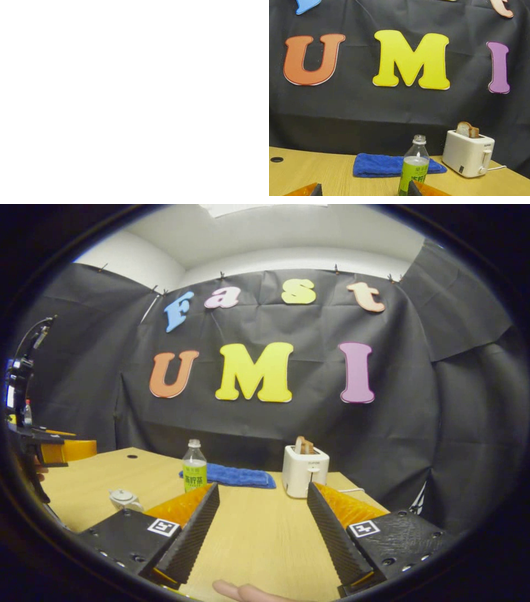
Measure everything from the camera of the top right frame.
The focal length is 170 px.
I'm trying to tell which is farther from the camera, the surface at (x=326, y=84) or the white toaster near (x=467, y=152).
Comparing the white toaster near (x=467, y=152) and the surface at (x=326, y=84), the more distant object is the surface at (x=326, y=84).
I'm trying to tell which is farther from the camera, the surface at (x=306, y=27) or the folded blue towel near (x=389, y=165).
Comparing the folded blue towel near (x=389, y=165) and the surface at (x=306, y=27), the more distant object is the surface at (x=306, y=27).
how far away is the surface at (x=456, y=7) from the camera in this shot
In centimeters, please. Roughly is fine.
From the viewpoint of this photo, the surface at (x=456, y=7) is 80 centimeters away.
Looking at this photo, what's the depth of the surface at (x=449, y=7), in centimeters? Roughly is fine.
The surface at (x=449, y=7) appears at a camera distance of 80 centimeters.
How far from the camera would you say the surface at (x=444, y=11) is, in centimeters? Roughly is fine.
The surface at (x=444, y=11) sits 79 centimeters from the camera.
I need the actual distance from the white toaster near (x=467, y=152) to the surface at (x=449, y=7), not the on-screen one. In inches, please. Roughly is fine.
The surface at (x=449, y=7) lies at a distance from the white toaster near (x=467, y=152) of about 32 inches.
